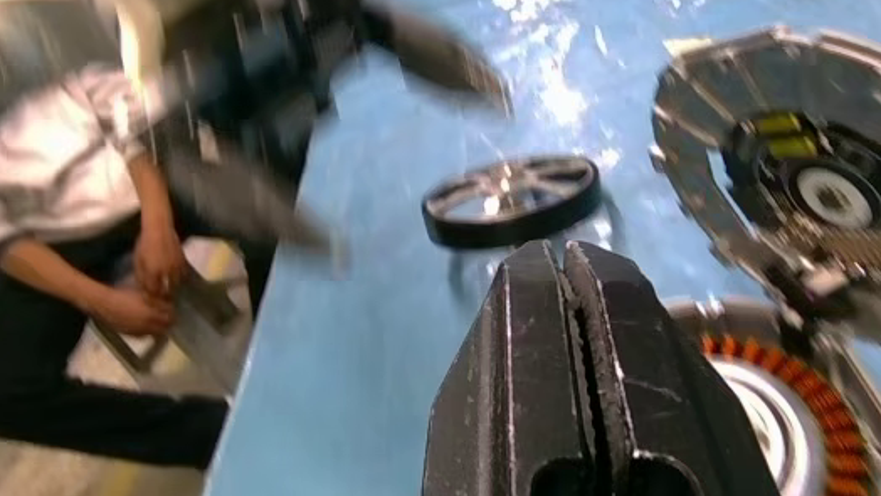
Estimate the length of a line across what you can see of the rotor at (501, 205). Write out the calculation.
Actual span ≈ 7.9 cm
Opposite edges: (424, 224), (599, 181)
Span in the image = √((599 − 424)² + (224 − 181)²) = 180 px
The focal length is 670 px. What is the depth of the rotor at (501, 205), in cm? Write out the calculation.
Depth = focal length × actual span ÷ span in the image = 670 × 7.9 ÷ 180 = 29.4 cm
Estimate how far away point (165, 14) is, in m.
0.204
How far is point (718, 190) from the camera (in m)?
0.173
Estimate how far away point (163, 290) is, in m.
1.126
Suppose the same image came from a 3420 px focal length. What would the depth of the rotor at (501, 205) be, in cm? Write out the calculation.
Depth = focal length × actual span ÷ span in the image = 3420 × 7.9 ÷ 180 = 150.1 cm
